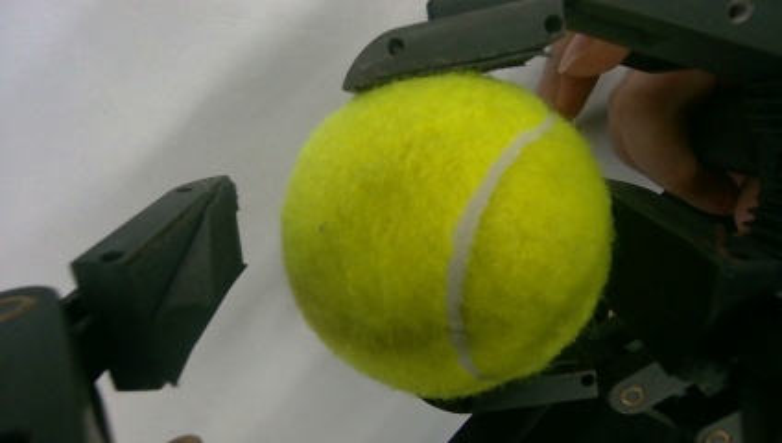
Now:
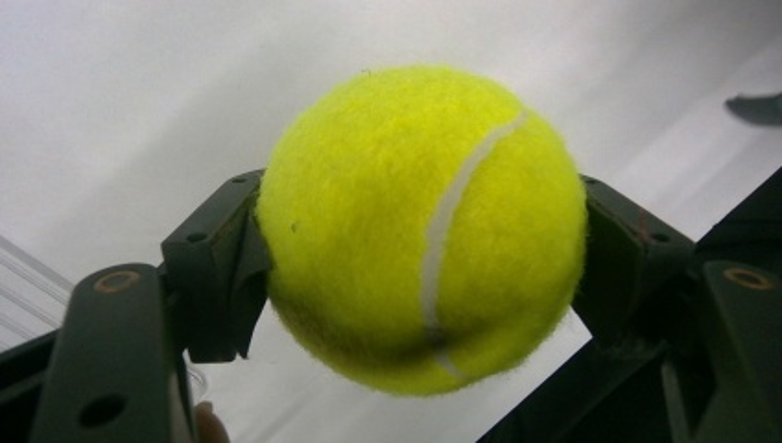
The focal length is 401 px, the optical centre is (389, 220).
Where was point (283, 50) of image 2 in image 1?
[144, 120]
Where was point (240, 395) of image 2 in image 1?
out of view
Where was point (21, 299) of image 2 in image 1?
out of view
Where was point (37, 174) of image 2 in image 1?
out of view
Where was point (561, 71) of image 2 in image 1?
hidden
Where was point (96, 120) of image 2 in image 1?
out of view
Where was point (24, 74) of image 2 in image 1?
out of view
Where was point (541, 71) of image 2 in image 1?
hidden
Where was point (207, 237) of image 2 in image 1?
on the gripper
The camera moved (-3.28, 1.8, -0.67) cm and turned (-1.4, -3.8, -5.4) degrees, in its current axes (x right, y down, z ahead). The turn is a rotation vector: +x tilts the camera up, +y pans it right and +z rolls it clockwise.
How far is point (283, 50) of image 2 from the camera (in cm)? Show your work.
In image 1: (144, 120)
Lens distortion: small
With the camera's turn undone = (144, 120) rotated by (1.4, 3.8, 5.4) degrees = (188, 93)
Shift in x = 188 - 283 = -95 px
Pixels from centre = 188 - 389 = -201 px
Depth = (focal length · move right - pixels from centre · move ahead) / shift = (401 · (-3.28) - (-201) · (-0.67)) / (-95) = (-1315.28 - 134.67) / (-95) = -1449.95 / (-95) = 15.3 cm
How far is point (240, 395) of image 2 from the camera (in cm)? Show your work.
In image 1: out of view, so can't triangulate
Depth ≈ 18.1 cm
